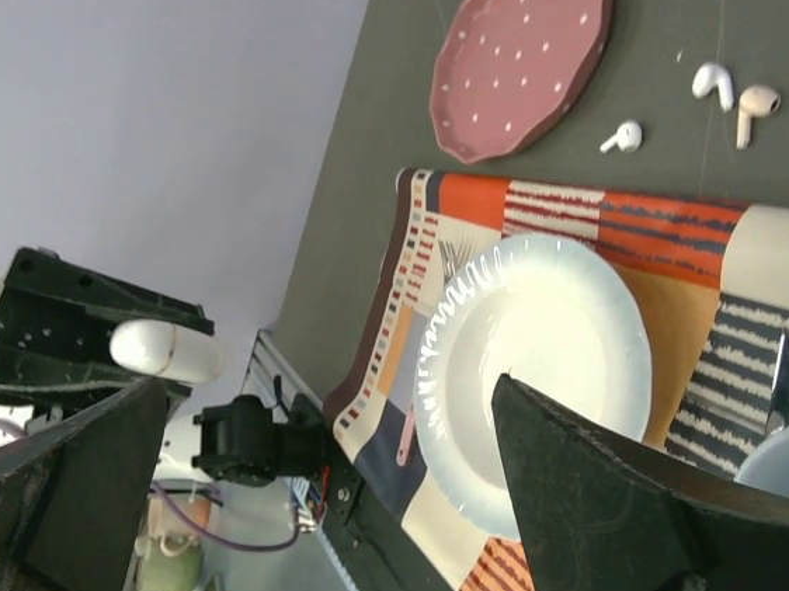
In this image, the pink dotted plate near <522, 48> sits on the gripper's right.
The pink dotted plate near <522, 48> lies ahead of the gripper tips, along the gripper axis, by 392 millimeters.
